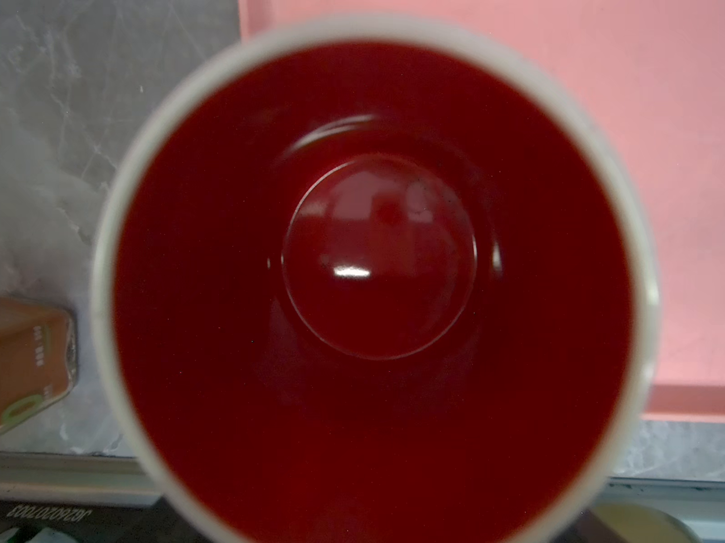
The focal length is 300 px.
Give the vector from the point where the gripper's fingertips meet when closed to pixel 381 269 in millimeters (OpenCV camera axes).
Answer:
(7, -50, 24)

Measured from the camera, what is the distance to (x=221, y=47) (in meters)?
0.118

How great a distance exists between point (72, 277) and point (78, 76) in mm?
82

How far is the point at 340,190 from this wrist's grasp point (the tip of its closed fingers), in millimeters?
81

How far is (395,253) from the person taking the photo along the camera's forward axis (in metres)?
0.118

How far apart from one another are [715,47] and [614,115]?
0.036 metres

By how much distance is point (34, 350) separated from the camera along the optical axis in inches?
5.11

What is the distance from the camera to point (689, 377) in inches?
4.84

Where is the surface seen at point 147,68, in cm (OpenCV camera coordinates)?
(-8.6, -7.7, 12.2)

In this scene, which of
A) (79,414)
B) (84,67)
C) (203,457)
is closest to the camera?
(203,457)

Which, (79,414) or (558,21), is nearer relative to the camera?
(558,21)

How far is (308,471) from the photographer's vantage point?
0.234ft

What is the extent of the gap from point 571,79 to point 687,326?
0.332ft

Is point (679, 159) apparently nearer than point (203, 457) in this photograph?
No

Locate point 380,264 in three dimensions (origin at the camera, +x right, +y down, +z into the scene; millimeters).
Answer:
(7, -3, 119)

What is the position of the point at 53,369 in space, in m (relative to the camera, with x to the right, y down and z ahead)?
(-0.138, 0.041, 0.139)

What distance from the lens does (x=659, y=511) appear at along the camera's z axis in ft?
0.468

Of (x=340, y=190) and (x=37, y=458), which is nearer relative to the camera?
(x=340, y=190)

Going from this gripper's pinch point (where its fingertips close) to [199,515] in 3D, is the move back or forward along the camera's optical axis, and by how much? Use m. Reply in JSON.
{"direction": "back", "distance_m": 0.041}

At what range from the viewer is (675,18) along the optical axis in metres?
0.101

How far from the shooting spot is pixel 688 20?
0.330ft

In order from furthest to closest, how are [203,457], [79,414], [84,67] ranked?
[79,414], [84,67], [203,457]

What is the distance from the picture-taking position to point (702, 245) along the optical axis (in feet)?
0.371

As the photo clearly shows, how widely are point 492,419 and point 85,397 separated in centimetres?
19.0

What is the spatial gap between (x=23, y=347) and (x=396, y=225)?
0.512 feet

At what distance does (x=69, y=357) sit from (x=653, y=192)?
25.6 cm

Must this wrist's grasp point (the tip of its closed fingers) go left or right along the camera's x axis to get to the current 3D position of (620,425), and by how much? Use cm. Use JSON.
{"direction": "right", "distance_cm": 3.6}
